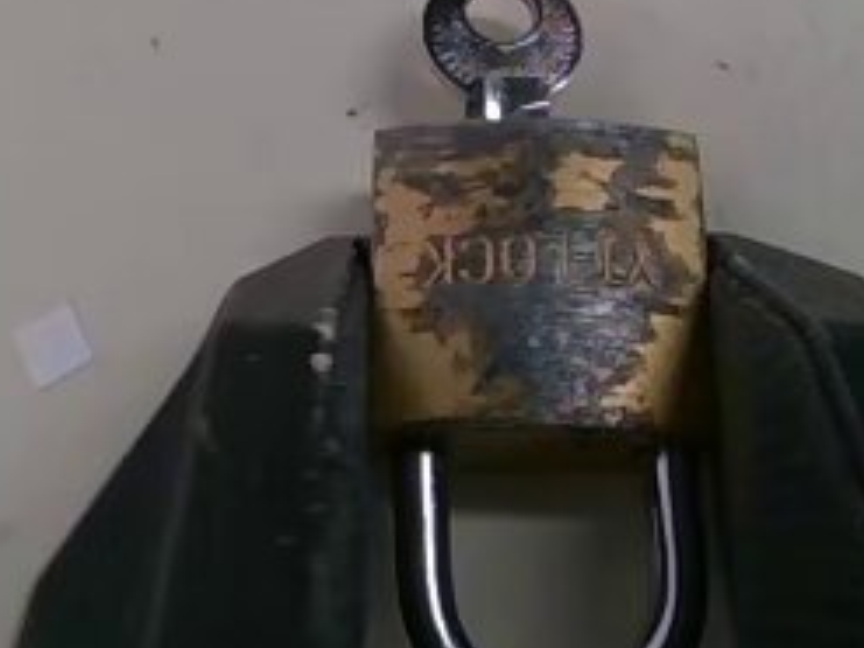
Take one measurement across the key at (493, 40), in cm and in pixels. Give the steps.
Physical size ≈ 1.2 cm
Endpoints: (431, 62), (577, 13)
Size in pixels = sqrt((577 - 431)^2 + (62 - 13)^2) = 154 px
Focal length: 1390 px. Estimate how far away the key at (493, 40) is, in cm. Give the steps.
Depth = focal length * physical size / size in pixels = 1390 * 1.2 / 154 = 10.8 cm
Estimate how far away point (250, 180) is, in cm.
11.1
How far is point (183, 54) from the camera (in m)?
0.116
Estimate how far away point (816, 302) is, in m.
0.080
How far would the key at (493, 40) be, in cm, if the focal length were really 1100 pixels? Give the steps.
Depth = focal length * physical size / size in pixels = 1100 * 1.2 / 154 = 8.6 cm
